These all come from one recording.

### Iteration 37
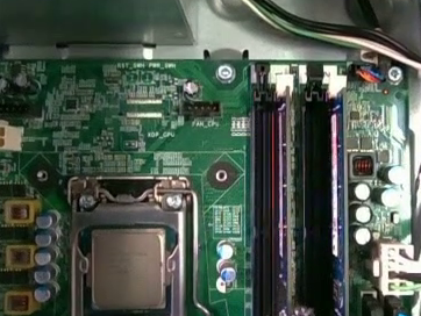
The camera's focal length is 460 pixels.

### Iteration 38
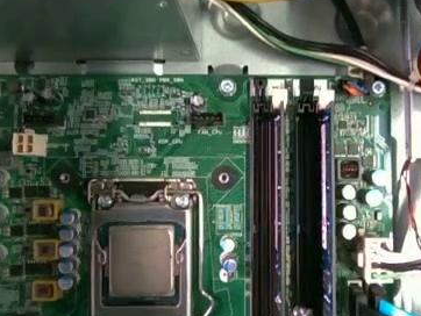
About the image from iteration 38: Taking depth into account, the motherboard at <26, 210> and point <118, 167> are five centimetres apart.
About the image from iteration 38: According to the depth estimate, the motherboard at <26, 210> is twenty-three centimetres from the camera.
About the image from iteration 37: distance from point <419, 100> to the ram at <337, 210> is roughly seven centimetres
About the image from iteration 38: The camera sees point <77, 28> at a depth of nineteen centimetres.
